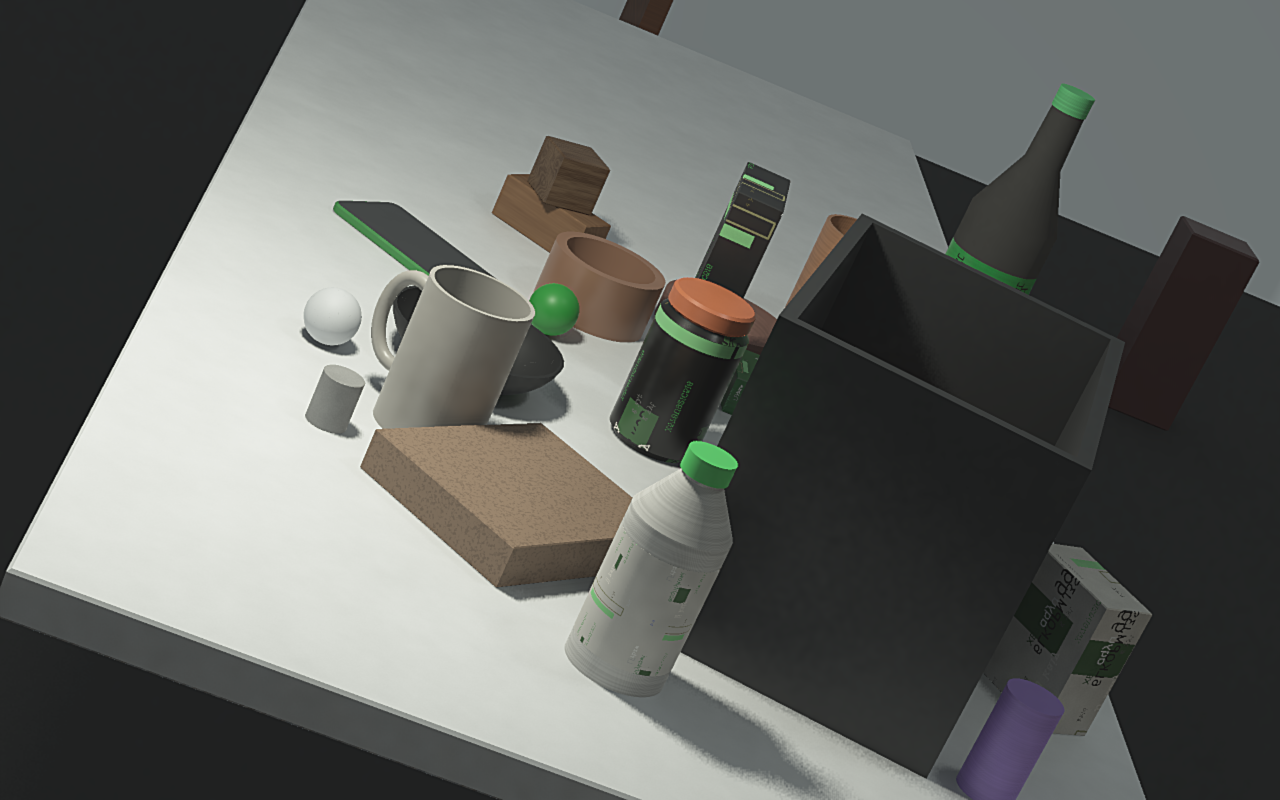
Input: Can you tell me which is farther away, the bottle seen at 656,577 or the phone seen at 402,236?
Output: The phone is deeper.
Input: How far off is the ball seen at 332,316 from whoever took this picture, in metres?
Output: Roughly 1.72 m.
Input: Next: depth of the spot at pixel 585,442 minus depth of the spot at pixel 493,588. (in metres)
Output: It's 0.26 m farther away.
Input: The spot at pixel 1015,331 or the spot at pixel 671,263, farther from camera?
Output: That's the spot at pixel 671,263.
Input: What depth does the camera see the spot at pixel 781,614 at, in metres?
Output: 1.52 m.
